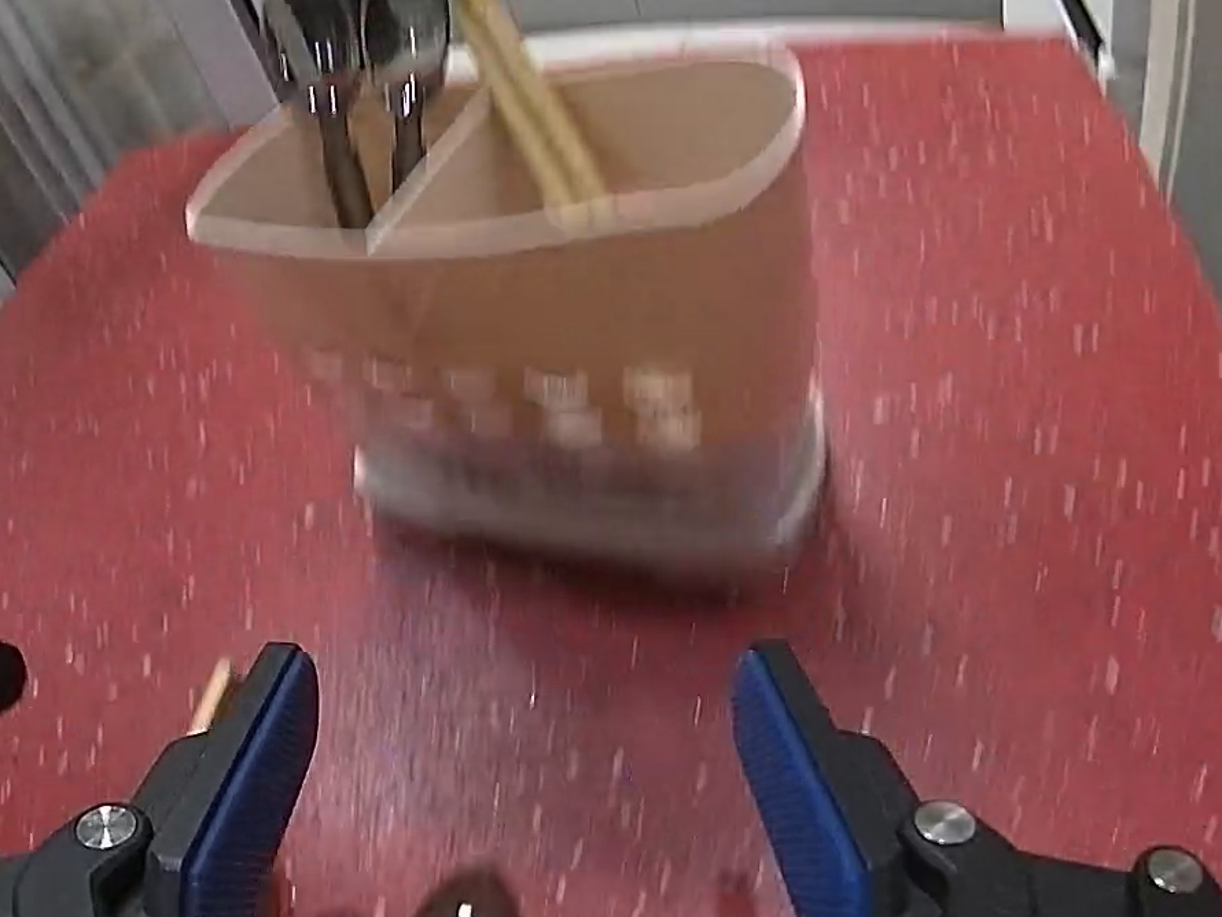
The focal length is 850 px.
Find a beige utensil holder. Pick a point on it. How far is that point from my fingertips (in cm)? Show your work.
Where the fingertips would meet: at (528, 681), depth ≈ 12.9 cm
Beige utensil holder: at (608, 386), depth ≈ 19.2 cm
Forward = object depth − fingertip depth = 19.2 − 12.9 = 6.3 cm
Right of the fingertips ≈ 1.9 cm
Down from the fingertips ≈ -5.1 cm
Total distance = √(forward² + right² + down²) = √(6.3² + 1.9² + (-5.1)²) = 8.3 cm
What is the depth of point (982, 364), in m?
0.268
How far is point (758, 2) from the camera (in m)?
1.725
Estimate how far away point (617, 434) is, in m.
0.207
